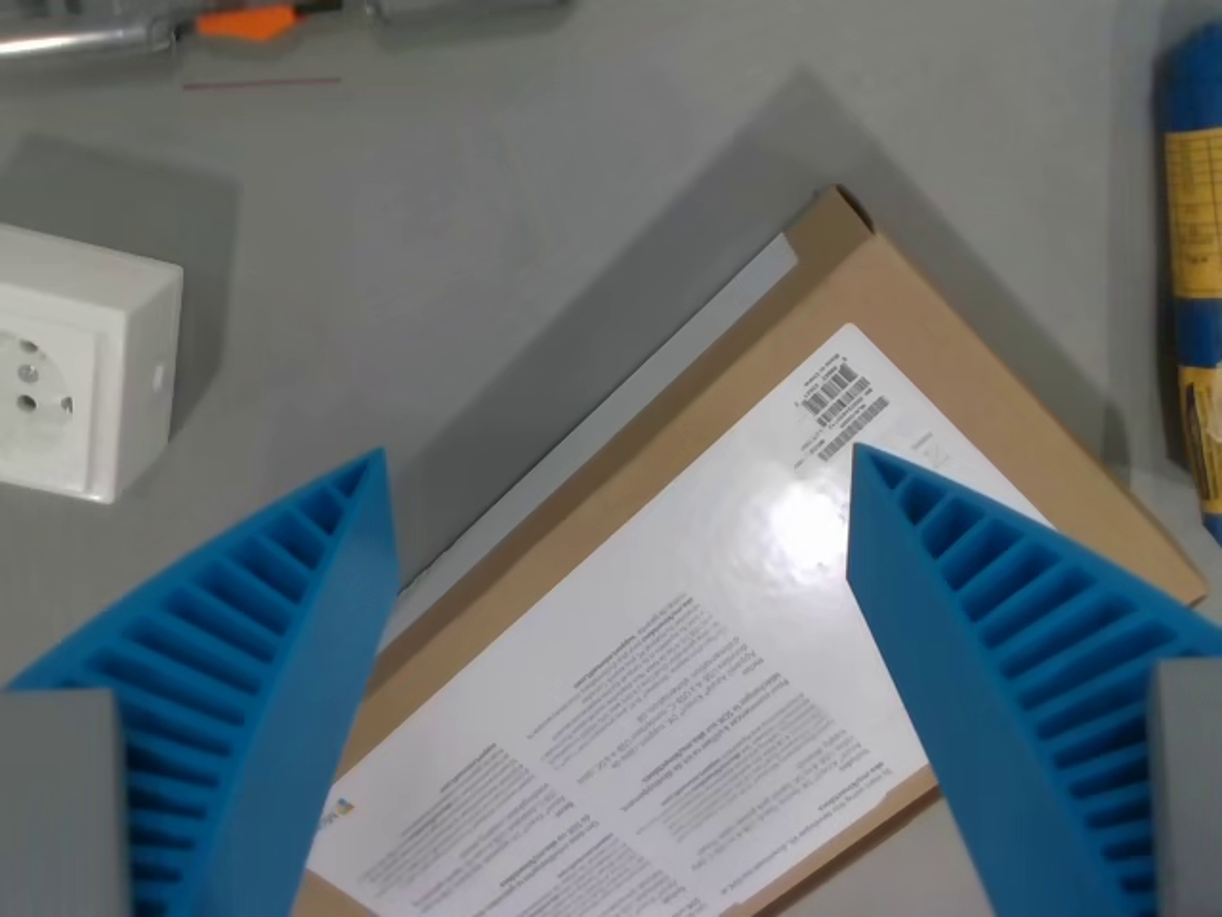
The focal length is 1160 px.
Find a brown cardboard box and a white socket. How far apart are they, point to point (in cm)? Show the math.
Brown cardboard box: at (650, 669), depth ≈ 34.6 cm
White socket: at (81, 363), depth ≈ 31.3 cm
Gap in the image plane ≈ 17.7 cm
Depth gap = 34.6 - 31.3 = 3.3 cm
Distance = √(gap in the image plane² + depth gap²) = √(17.7² + 3.3²) = 18.0 cm
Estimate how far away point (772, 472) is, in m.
0.319
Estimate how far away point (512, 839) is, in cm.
37.4
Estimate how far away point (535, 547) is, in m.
0.331
